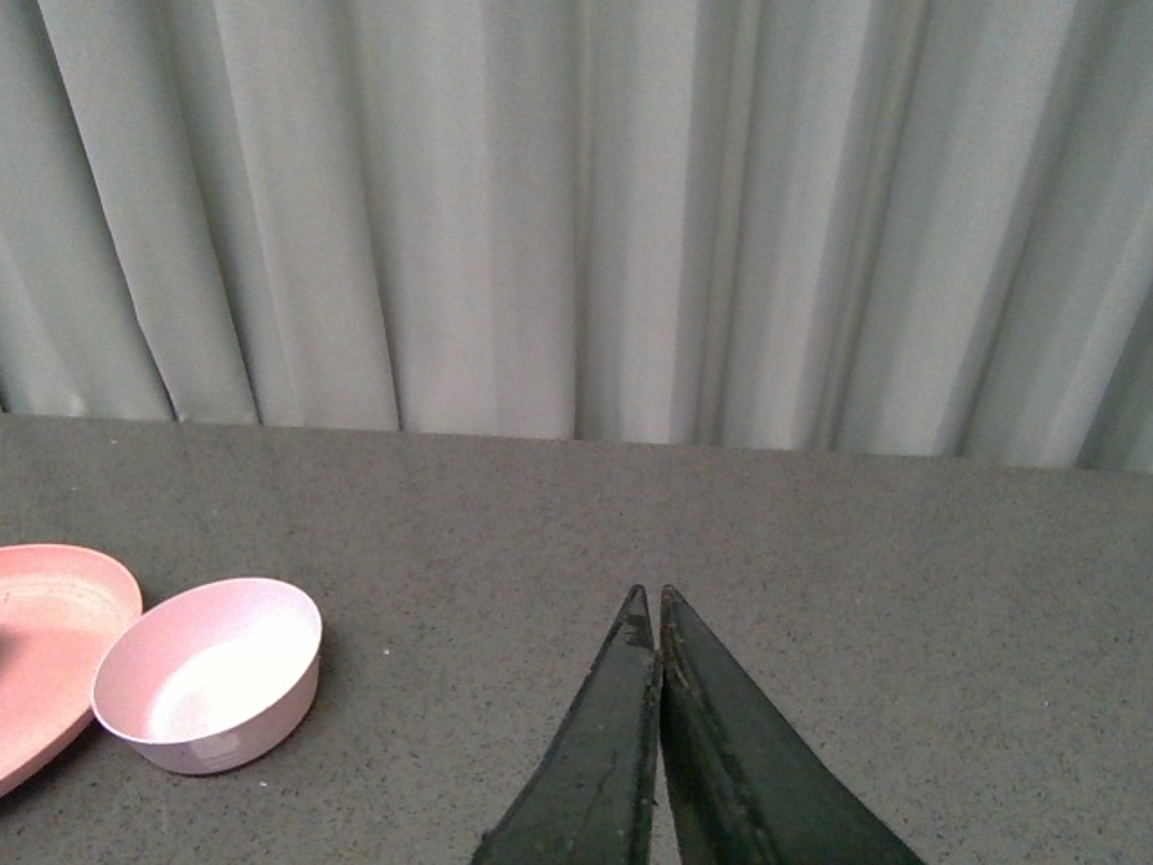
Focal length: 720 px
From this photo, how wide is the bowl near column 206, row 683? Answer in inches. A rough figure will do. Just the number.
5
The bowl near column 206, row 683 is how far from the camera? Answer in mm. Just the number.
443
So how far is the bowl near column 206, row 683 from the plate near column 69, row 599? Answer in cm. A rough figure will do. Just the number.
15
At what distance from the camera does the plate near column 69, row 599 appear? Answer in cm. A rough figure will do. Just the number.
51
